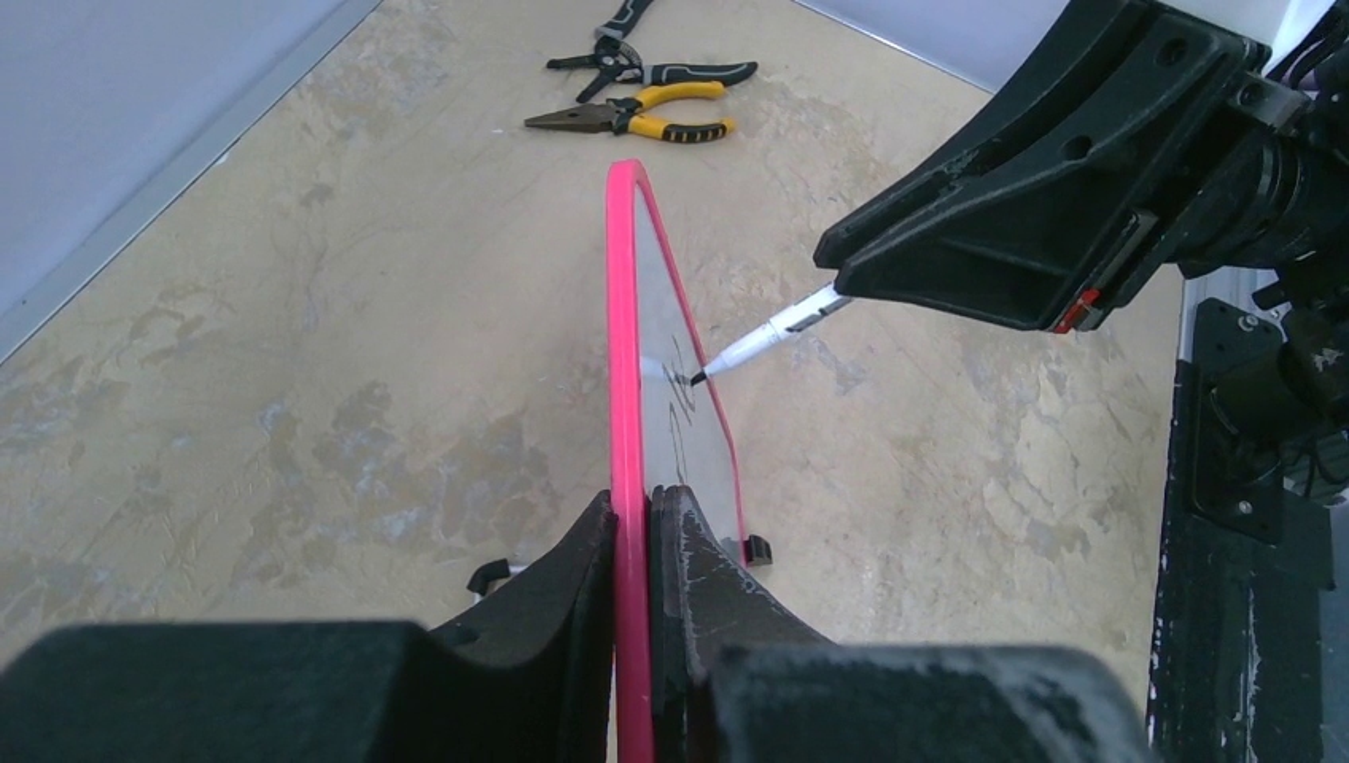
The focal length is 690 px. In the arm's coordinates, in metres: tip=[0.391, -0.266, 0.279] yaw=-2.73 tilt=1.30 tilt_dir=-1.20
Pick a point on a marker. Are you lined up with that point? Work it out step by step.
Marker: at (826, 301)
Spot straight below the gripper: (648, 499)
Gap right in the image ≈ 0.065 m
Gap up in the image ≈ 0.088 m
Image right, in the arm's axes = (cos(yaw), sin(yaw)) = (cos(-2.73), sin(-2.73)) = (-0.916, -0.400)
Image up, in the arm's axes = (-sin(yaw), cos(yaw)) = (0.400, -0.916)
Move = gap right · image right + gap up · image up = 0.065 · (-0.916, -0.400) + 0.088 · (0.400, -0.916) = (-0.024, -0.107) m
Target = tip + move = (0.391, -0.266) + (-0.024, -0.107) = (0.367, -0.373) m
Distance to move = √((-0.024)² + (-0.107)²) = 0.110 m
Lined up (within 0.02 m)? 0.110 ≥ 0.02, so no
